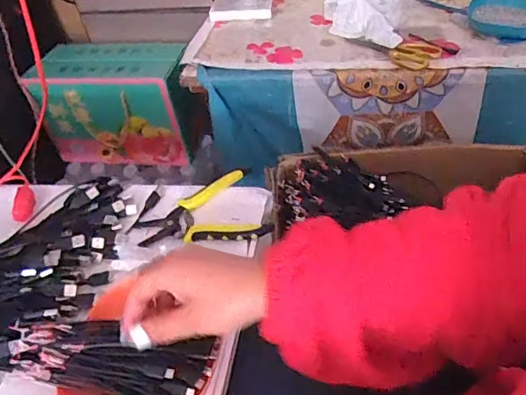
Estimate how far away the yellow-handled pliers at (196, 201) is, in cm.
56.9
